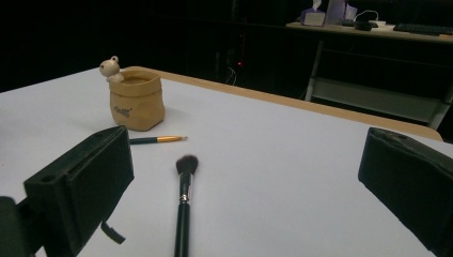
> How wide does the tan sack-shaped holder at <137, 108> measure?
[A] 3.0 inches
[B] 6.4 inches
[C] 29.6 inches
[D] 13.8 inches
A
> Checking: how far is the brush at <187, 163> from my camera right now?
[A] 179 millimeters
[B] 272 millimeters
B
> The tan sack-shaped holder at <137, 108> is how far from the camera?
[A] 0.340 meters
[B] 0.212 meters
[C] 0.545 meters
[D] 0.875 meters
A
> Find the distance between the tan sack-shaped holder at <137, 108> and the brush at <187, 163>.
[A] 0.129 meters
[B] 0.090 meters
A
